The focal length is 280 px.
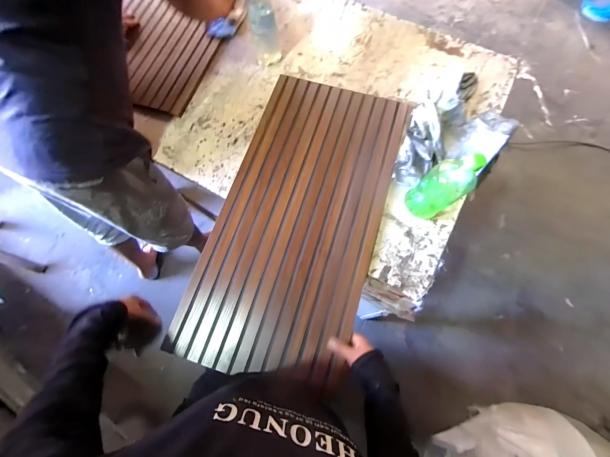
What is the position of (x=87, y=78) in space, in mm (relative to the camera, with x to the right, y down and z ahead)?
(-424, -294, 543)

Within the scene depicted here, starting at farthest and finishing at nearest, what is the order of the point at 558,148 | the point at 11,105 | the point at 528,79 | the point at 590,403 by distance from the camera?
the point at 528,79
the point at 558,148
the point at 590,403
the point at 11,105

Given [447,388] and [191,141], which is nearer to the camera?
[191,141]

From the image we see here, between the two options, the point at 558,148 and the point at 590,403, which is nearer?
the point at 590,403

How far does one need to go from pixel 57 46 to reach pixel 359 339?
773mm

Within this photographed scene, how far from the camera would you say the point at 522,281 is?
1410mm

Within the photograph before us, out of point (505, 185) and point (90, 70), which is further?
point (505, 185)

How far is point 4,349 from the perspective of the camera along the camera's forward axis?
97.7 centimetres

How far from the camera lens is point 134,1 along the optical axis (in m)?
0.893

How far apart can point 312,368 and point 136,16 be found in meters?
1.137

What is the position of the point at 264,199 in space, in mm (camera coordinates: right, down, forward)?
(-99, -71, 681)

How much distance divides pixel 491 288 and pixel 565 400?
59.3 centimetres

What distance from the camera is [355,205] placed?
2.194 ft

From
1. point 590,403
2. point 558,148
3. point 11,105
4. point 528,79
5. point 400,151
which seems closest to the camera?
point 11,105

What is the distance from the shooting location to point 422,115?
0.710m

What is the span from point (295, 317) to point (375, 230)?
271 millimetres

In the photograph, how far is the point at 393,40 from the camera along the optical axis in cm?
83.9

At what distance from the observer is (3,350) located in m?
0.968

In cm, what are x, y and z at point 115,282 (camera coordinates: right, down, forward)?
(-97.4, 28.0, 143.0)

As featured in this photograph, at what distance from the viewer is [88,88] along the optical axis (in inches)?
21.76

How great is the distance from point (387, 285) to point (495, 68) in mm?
722

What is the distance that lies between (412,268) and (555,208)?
1.389 m

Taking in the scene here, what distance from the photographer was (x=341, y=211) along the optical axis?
2.188ft
